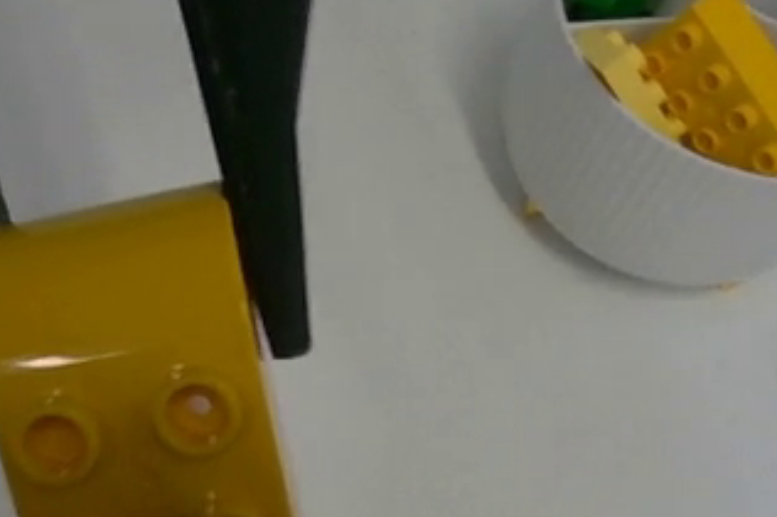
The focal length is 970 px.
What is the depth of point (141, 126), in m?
0.42
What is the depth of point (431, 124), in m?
0.43
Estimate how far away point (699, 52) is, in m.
0.31
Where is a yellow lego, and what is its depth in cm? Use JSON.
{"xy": [111, 331], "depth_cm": 10.9}
